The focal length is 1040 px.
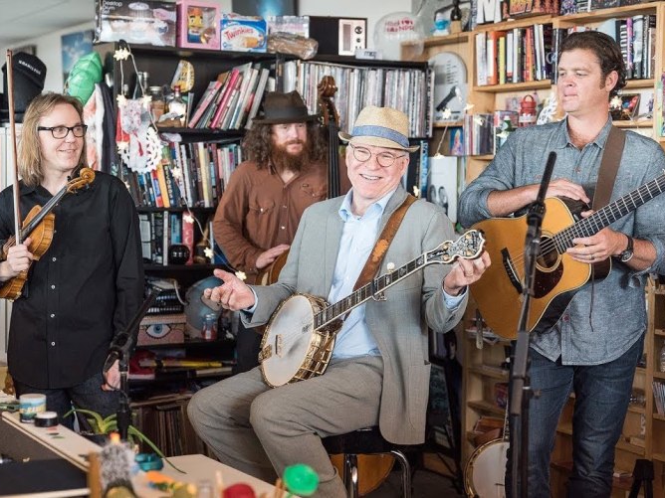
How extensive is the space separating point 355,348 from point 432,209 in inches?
20.1

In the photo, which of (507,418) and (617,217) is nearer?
(617,217)

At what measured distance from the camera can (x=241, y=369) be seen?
455 cm

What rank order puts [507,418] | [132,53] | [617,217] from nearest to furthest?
[617,217]
[507,418]
[132,53]

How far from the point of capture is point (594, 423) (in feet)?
10.3

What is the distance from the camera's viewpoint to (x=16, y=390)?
3.43 metres

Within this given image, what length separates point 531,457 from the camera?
3.21m

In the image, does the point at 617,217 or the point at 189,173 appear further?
the point at 189,173

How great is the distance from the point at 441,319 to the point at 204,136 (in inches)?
93.5

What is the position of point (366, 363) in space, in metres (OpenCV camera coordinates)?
(0.11, 0.35, 3.23)

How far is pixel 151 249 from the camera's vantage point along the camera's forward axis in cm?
498

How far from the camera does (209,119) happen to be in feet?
16.4

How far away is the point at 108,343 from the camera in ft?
11.0

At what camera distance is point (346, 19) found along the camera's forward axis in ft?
17.4

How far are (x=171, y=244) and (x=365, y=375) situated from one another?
2063 mm

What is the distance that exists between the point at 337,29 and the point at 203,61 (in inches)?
27.7

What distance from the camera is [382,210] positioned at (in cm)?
338

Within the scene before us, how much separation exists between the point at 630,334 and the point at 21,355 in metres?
1.90

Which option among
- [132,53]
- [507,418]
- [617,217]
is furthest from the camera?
[132,53]

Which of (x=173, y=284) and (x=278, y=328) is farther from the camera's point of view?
(x=173, y=284)

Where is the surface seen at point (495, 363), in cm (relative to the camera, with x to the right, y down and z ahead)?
(79, 56, 508)

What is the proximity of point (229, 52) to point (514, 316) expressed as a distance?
2275 millimetres

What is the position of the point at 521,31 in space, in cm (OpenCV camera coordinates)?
(86, -99, 476)
